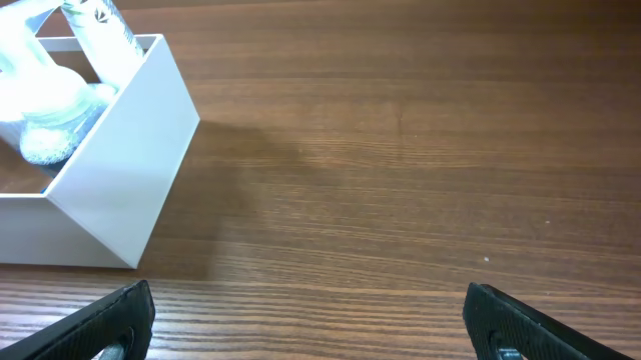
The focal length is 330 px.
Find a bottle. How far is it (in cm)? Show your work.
Location: (112, 49)
Endpoints: (83, 49), (125, 24)
Size in the image = √((125 − 83)² + (49 − 24)²) = 49 px
Physical size ≈ 3.6 cm
Depth = focal length × physical size / size in the image = 330 × 3.6 / 49 = 24.2 cm
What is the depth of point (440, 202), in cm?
28.5
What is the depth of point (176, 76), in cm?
32.4
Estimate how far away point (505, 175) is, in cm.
29.9
